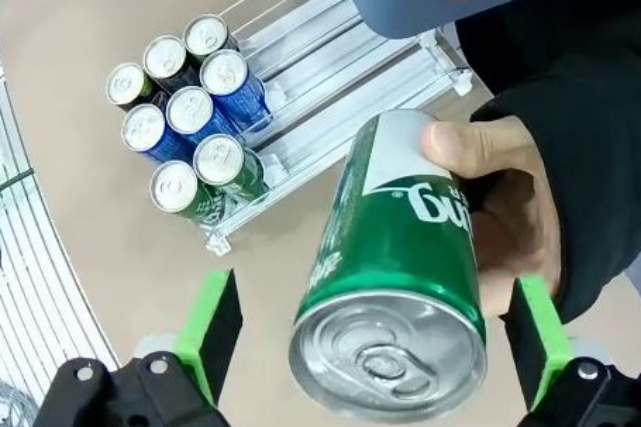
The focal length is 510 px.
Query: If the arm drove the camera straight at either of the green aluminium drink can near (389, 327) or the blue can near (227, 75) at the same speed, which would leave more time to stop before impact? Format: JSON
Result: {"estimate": "the blue can"}
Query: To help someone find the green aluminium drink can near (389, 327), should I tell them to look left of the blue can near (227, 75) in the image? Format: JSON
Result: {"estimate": "no"}
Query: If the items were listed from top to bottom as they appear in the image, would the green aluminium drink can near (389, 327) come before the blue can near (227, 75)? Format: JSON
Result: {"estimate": "no"}
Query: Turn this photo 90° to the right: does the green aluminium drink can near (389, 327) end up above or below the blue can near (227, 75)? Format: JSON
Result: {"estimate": "below"}
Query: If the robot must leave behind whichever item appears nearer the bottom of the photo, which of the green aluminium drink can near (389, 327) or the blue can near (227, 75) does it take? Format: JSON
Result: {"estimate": "the blue can"}
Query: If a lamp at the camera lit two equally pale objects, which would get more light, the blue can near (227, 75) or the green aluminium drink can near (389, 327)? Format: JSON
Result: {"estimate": "the green aluminium drink can"}
